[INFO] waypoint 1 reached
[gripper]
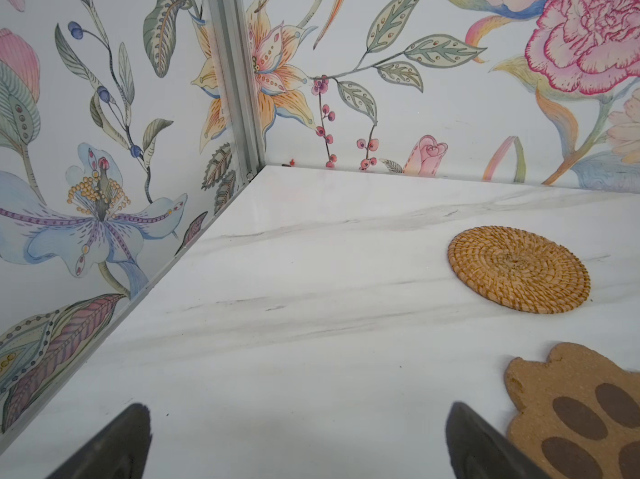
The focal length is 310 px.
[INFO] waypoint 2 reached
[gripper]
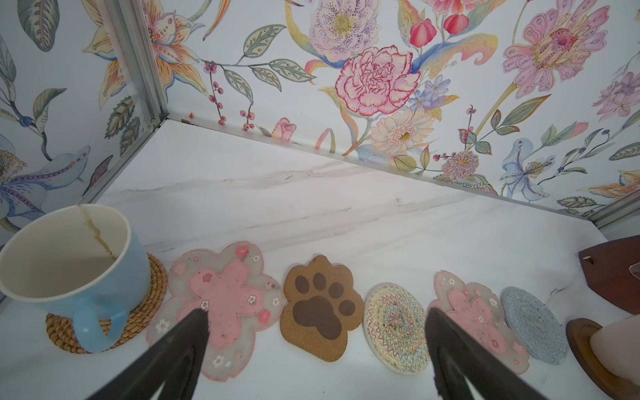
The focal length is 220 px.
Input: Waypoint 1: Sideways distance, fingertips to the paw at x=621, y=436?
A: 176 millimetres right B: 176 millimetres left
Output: A
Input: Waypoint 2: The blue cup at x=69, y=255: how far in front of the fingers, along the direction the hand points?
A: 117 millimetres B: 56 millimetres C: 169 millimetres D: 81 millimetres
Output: A
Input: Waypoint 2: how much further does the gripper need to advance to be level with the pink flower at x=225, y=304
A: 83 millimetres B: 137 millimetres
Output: B
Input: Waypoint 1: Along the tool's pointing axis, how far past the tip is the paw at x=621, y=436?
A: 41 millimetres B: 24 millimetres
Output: A
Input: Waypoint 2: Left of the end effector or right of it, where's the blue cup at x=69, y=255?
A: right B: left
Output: B
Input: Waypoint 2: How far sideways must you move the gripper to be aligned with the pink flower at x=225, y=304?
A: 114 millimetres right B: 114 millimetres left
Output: B
